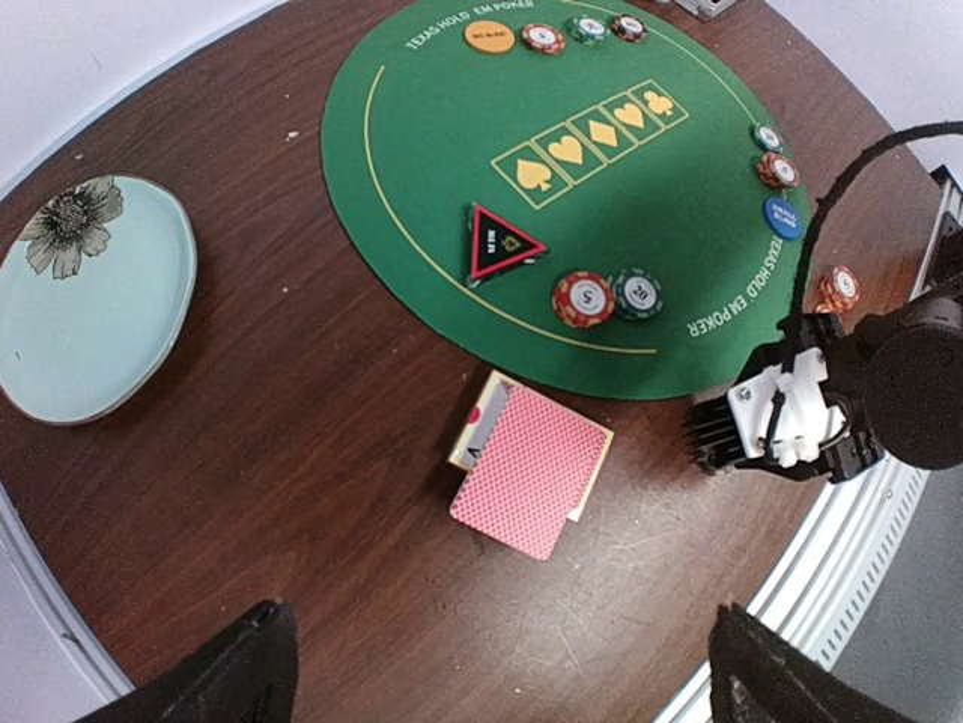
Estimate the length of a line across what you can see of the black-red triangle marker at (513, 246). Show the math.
Actual size: about 5.5 cm
Edges: (472, 244), (547, 248)
Size in pixels = sqrt((547 - 472)^2 + (248 - 244)^2) = 75 px
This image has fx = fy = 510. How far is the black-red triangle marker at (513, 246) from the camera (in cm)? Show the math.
Distance from the camera = focal length * actual size / size in pixels = 510 * 5.5 / 75 = 37.4 cm
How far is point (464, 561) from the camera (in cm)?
31.1
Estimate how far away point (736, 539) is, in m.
0.348
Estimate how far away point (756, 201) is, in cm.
43.3
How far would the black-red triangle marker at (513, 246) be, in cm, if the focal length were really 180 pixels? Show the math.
Distance from the camera = focal length * actual size / size in pixels = 180 * 5.5 / 75 = 13.2 cm
